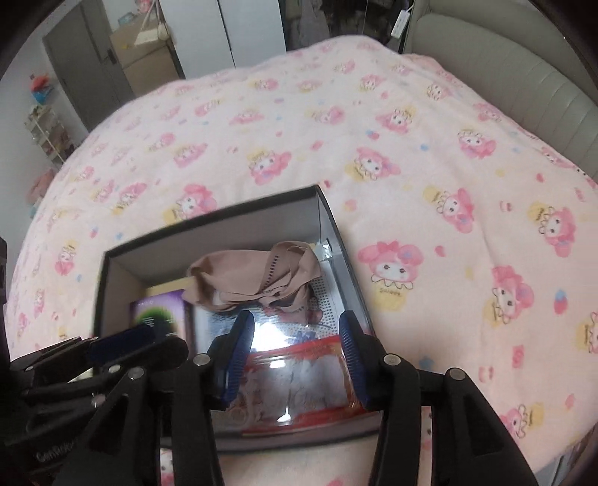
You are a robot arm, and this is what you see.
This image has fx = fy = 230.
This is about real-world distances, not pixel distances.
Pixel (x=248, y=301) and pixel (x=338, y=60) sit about 77.5 centimeters from each other.
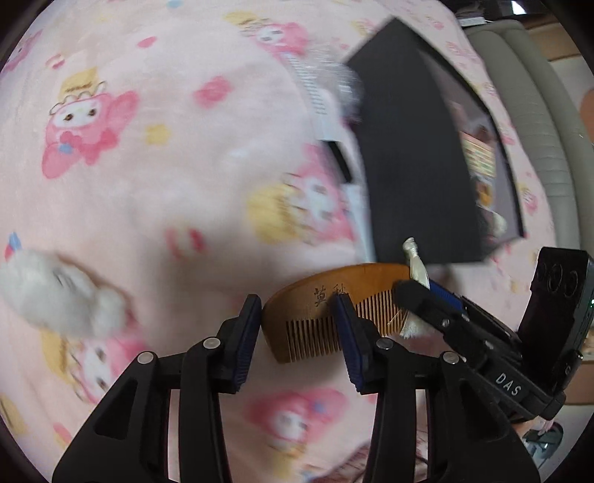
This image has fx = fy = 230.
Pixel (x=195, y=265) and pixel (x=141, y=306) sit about 4.7 centimeters from each other.
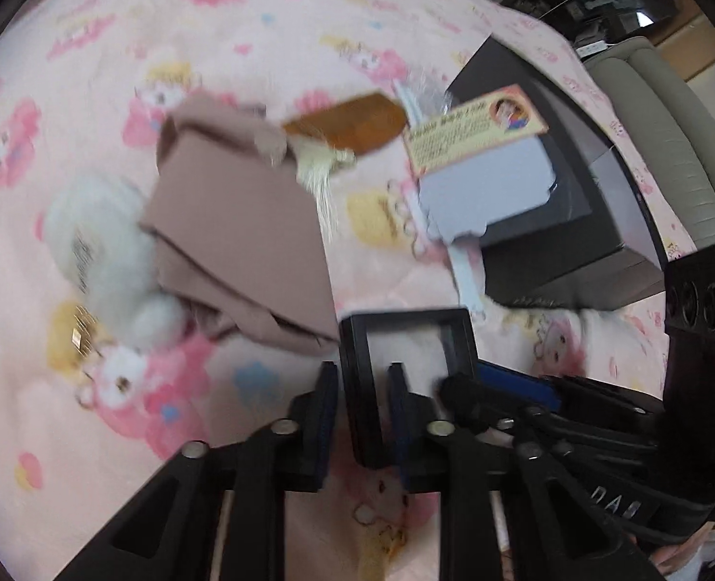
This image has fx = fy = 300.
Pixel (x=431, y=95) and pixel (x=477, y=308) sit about 22.1 centimeters from each other.
